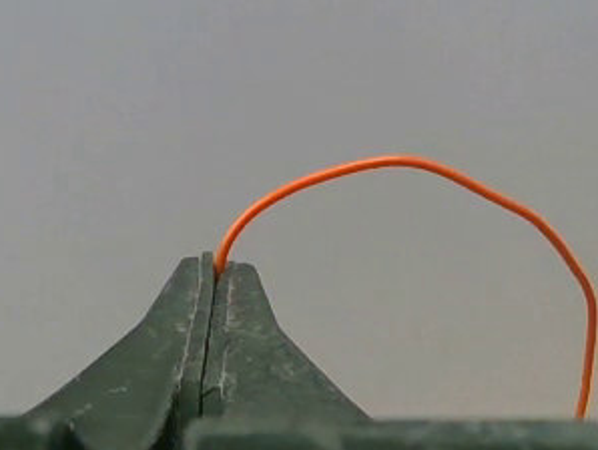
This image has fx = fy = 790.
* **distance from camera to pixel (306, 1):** 52.9 centimeters.
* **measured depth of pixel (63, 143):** 49.8 centimeters.
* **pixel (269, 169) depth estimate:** 55.5 centimeters.
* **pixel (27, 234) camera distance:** 50.6 centimeters.
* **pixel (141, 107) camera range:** 50.9 centimeters.
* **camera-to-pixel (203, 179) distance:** 54.0 centimeters.
